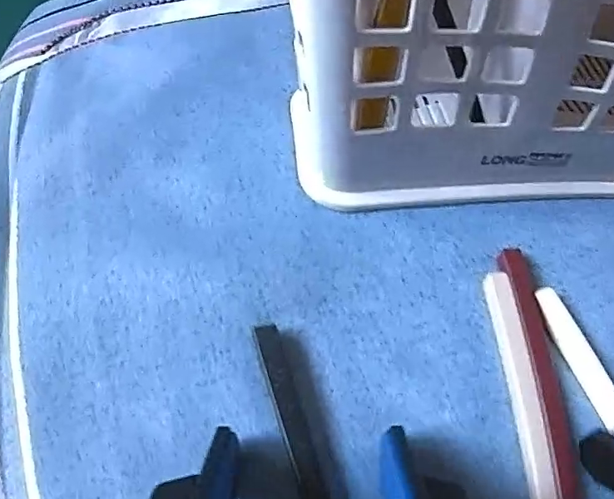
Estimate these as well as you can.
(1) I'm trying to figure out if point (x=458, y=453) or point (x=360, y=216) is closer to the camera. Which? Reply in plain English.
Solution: From the camera's viewpoint, the closer of point (x=458, y=453) and point (x=360, y=216) is point (x=458, y=453).
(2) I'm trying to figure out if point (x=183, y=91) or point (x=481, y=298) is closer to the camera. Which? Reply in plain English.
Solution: From the camera's viewpoint, the closer of point (x=183, y=91) and point (x=481, y=298) is point (x=481, y=298).
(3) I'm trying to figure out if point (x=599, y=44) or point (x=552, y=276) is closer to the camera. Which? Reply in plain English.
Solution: From the camera's viewpoint, the closer of point (x=599, y=44) and point (x=552, y=276) is point (x=599, y=44).
